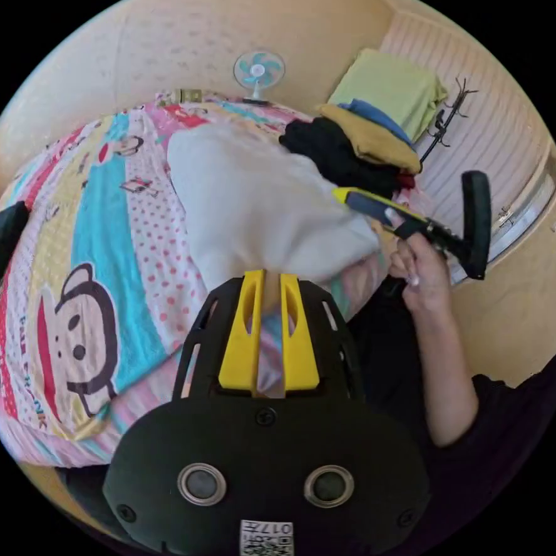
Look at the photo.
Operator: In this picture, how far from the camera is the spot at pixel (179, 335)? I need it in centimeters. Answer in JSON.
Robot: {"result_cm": 19}
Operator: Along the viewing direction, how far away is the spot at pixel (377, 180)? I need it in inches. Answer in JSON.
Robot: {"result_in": 19}
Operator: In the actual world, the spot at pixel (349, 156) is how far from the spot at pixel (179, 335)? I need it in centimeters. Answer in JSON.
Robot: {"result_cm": 63}
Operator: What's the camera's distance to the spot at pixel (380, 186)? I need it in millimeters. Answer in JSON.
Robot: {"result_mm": 505}
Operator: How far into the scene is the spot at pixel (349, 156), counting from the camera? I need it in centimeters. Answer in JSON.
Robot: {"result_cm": 46}
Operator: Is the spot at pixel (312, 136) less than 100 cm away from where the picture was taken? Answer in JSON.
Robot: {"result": true}
